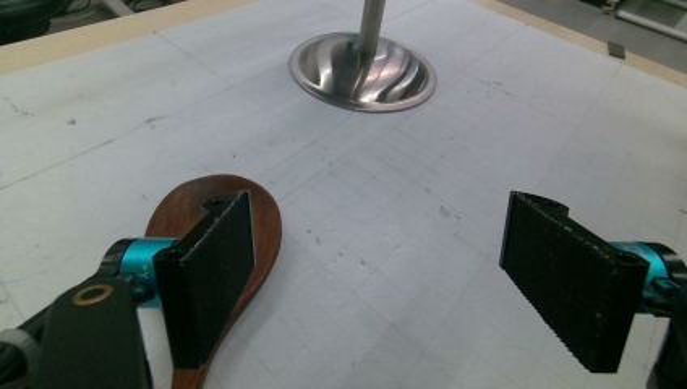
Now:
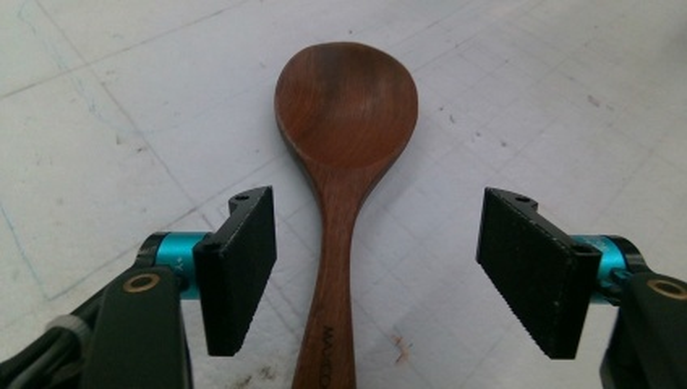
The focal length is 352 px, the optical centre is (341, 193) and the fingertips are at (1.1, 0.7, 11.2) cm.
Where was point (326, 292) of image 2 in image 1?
out of view
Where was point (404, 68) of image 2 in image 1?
[272, 198]
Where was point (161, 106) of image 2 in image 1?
[31, 250]
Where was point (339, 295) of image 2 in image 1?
out of view
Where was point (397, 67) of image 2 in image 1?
[266, 197]
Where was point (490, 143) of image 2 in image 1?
[350, 263]
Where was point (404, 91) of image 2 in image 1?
[270, 221]
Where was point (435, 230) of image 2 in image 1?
[289, 362]
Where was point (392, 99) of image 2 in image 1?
[259, 230]
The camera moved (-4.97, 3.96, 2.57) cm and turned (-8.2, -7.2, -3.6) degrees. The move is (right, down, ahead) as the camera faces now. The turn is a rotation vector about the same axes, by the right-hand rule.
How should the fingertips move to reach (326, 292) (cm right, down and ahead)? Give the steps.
Same point in image 1: out of view, so can't triangulate
Depth ≈ 12.7 cm
Right of the camera = (x − centre x) × depth ÷ focal length = (326 − 341) × 12.7 ÷ 352 = -0.5 cm
Down from the camera = (y − centre y) × depth ÷ focal length = (292 − 193) × 12.7 ÷ 352 = 3.6 cm
Offset = (right, down, depth) − fingertips = (-0.5, 3.6, 12.7) − (1.1, 0.7, 11.2) = (-1.6, 2.9, 1.5) cm
Is that point where the fingertips would close? no
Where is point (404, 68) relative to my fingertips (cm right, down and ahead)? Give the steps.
Same point in image 1: (272, 198)
Lens distortion: small
Without the rotation = (272, 198) rotated by (8.2, 7.2, 3.6) degrees = (318, 145)
Shift in x = 318 − 404 = -86 px
Pixels from centre = 318 − 341 = -23 px
Depth = (focal length × move right − pixels from centre × move ahead) ÷ shift = (352 × (-4.97) − (-23) × 2.57) ÷ (-86) = (-1749.44 − (-59.11)) ÷ (-86) = -1690.33 ÷ (-86) = 19.7 cm
Right of the camera = (x − centre x) × depth ÷ focal length = (404 − 341) × 19.7 ÷ 352 = 3.5 cm
Down from the camera = (y − centre y) × depth ÷ focal length = (68 − 193) × 19.7 ÷ 352 = -7.0 cm
Offset = (right, down, depth) − fingertips = (3.5, -7.0, 19.7) − (1.1, 0.7, 11.2) = (2.4, -7.7, 8.5) cm
Is that point where the fingertips would close? no
